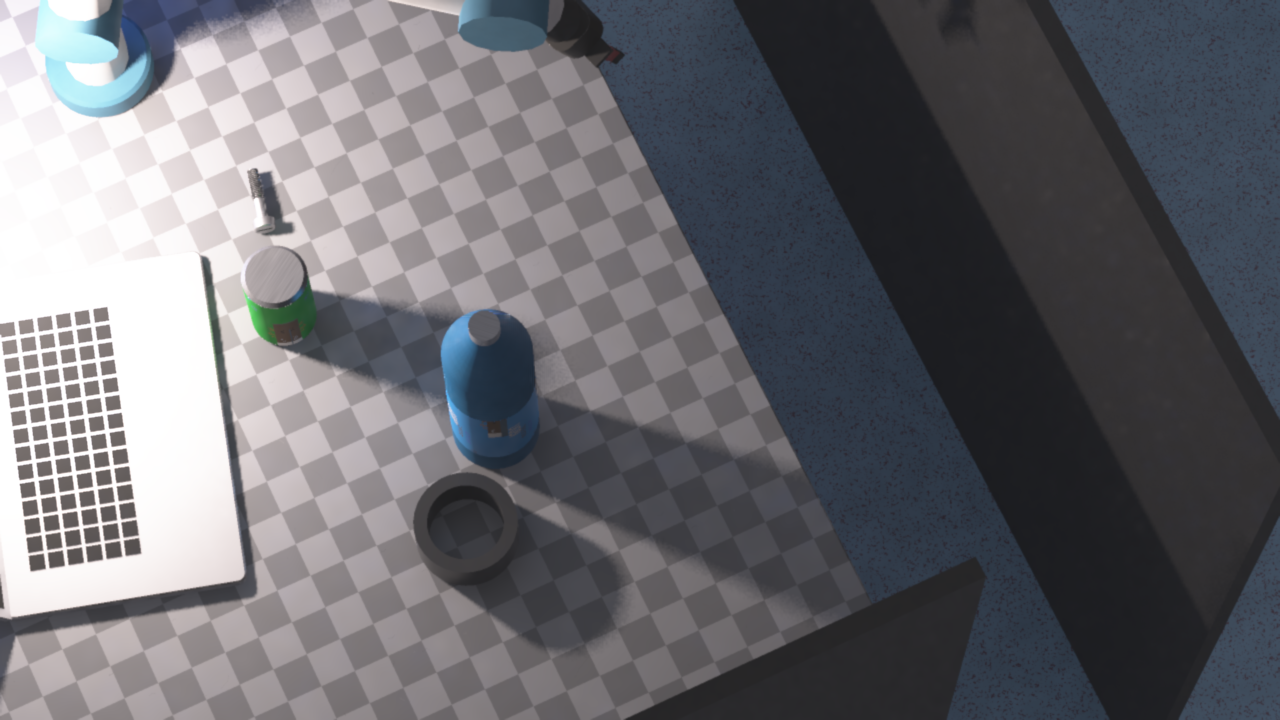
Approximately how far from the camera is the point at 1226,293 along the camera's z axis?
508.3cm

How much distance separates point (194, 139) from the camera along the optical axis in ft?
14.05

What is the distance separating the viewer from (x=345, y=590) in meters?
4.13

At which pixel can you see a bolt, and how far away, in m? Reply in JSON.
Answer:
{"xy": [259, 204], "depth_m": 4.241}

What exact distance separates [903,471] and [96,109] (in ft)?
3.98

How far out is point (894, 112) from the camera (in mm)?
4622

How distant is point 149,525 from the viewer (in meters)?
4.14

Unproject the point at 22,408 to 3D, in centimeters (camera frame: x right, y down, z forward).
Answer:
(-61.9, 4.9, 417.8)

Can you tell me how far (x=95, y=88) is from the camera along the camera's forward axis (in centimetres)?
426.3

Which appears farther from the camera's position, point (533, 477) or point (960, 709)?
point (960, 709)

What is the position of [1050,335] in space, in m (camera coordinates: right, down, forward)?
(0.431, -0.026, 4.375)

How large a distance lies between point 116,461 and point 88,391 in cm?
8.0

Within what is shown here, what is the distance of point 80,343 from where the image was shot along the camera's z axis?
4.20 meters

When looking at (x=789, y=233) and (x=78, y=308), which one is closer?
(x=78, y=308)

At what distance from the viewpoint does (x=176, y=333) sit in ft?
13.79

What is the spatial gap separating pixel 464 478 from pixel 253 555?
0.741ft

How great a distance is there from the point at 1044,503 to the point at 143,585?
44.97 inches

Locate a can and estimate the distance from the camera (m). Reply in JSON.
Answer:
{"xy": [279, 295], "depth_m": 4.098}

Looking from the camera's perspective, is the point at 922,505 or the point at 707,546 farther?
the point at 922,505
